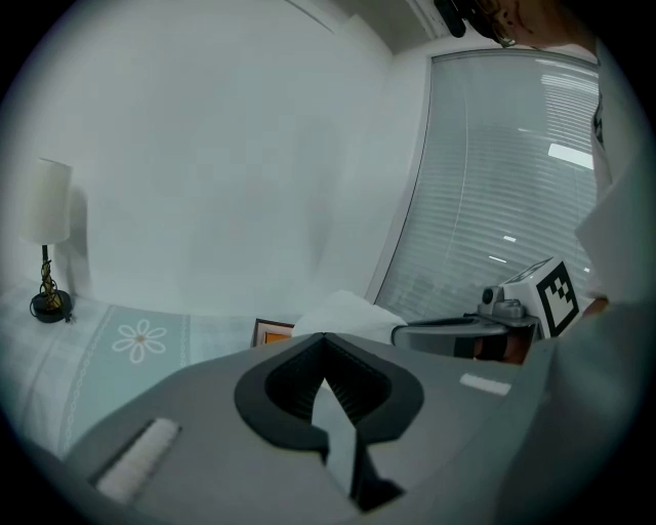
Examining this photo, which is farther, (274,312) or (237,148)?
(274,312)

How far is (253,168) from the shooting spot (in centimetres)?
41.7

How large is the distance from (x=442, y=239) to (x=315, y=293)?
539 millimetres

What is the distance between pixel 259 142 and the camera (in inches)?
15.56

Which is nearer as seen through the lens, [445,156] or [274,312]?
[445,156]

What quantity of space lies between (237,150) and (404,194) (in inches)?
22.22

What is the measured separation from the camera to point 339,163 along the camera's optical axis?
61.1 cm

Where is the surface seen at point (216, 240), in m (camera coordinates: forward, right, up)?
(0.415, -0.341, 0.065)

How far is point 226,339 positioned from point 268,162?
577 millimetres

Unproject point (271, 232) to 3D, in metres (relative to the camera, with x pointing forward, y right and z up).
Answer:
(0.525, -0.200, 0.103)

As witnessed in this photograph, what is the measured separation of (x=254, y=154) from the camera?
40.2 centimetres

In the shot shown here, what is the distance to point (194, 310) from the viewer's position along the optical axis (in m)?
0.412

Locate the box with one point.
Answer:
(272,332)

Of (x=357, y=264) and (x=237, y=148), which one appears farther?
(x=357, y=264)

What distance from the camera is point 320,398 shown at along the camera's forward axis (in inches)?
12.85

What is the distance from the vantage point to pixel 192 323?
0.378 m

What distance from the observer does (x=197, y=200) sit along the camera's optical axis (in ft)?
1.129

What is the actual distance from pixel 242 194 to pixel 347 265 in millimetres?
446
